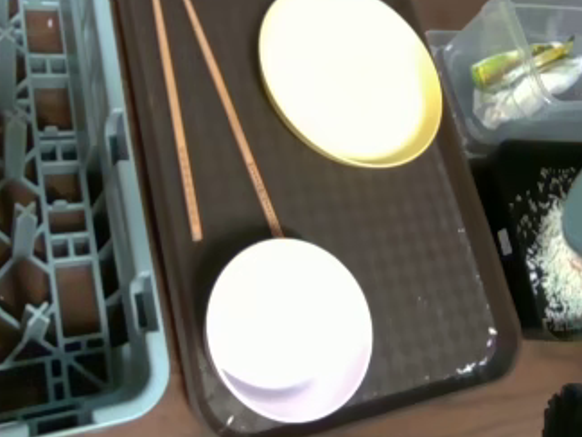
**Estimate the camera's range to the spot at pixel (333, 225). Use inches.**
19.0 in

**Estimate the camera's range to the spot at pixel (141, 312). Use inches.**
12.6 in

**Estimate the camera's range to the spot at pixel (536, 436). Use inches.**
20.1 in

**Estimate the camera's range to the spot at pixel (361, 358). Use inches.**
15.9 in

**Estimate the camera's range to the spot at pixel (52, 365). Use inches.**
13.7 in

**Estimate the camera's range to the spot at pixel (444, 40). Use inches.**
23.8 in

